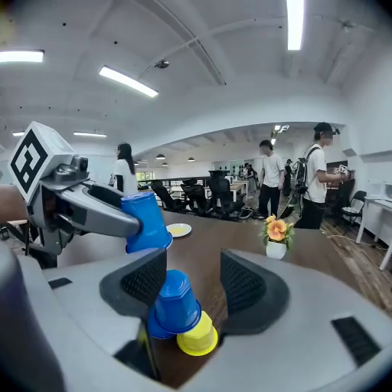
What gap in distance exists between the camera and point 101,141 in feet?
13.374

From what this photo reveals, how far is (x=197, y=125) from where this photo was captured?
2.786 meters

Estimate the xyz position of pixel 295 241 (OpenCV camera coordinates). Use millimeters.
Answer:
(431, 199, 392)

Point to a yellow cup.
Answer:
(200, 337)

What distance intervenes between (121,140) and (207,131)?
4.443 metres

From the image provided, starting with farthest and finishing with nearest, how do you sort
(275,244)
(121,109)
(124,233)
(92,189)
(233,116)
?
(121,109)
(233,116)
(275,244)
(92,189)
(124,233)

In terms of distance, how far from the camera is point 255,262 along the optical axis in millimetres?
63

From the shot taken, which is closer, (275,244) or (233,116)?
(275,244)

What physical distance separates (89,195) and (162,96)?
3.988 m

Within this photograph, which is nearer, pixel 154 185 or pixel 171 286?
pixel 171 286

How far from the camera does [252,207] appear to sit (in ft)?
10.069

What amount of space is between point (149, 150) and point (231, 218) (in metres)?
3.715

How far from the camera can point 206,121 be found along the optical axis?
263.1cm

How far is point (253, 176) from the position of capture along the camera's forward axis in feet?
14.047

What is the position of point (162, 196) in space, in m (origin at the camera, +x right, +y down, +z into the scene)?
(-0.685, 0.009, 2.272)

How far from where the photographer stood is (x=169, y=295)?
0.347ft

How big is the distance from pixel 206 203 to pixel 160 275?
2173 mm

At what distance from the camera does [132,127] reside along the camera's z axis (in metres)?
4.041
